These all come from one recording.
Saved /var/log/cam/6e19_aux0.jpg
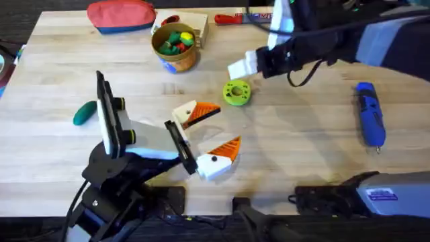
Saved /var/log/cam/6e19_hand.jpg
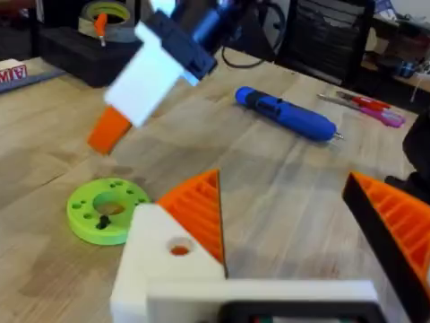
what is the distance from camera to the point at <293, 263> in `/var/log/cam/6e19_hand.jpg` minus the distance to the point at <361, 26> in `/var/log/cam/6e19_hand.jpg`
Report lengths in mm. -1202
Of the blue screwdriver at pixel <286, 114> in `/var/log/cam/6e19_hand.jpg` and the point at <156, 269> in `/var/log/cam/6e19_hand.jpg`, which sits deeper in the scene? blue screwdriver at pixel <286, 114> in `/var/log/cam/6e19_hand.jpg`
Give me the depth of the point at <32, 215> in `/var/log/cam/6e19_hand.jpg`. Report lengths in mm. 342
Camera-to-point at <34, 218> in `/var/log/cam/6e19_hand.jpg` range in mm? 341
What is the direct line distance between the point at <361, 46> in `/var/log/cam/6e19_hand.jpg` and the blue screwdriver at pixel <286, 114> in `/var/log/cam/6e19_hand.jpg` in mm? 1245
